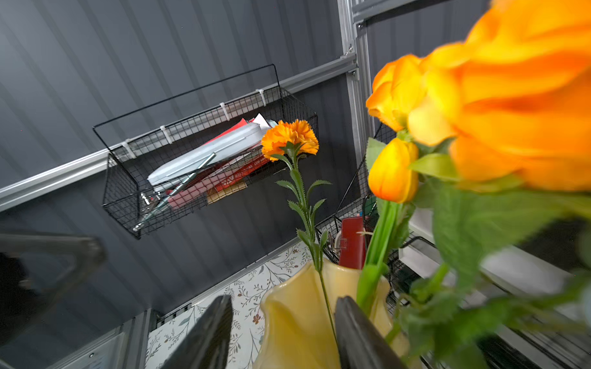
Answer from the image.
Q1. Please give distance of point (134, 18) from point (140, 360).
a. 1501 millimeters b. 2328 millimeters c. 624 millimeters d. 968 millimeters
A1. c

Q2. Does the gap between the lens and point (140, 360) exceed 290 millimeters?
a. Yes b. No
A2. a

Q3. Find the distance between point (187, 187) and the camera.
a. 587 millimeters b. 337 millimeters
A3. b

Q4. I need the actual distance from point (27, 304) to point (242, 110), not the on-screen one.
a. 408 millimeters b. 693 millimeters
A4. a

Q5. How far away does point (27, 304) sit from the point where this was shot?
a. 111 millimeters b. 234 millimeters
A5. a

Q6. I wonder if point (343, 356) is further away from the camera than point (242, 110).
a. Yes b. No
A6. b

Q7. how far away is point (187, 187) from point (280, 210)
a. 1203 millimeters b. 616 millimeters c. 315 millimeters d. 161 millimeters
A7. c

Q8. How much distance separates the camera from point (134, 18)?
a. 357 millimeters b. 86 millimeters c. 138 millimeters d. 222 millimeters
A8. a

